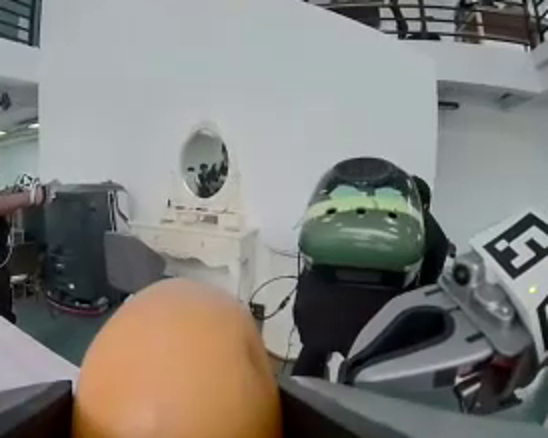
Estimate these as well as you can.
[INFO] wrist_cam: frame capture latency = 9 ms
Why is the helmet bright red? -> The helmet isn't red; it is green with a lighter green band.
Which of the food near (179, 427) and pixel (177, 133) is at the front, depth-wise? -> The food near (179, 427).
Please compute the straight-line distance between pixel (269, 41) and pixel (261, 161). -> 0.98m.
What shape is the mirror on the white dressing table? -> The mirror is oval.
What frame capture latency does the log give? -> 9 ms
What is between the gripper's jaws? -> A smooth, orange-brown, egg-like object.
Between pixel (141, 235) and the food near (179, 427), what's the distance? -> 2.49m.
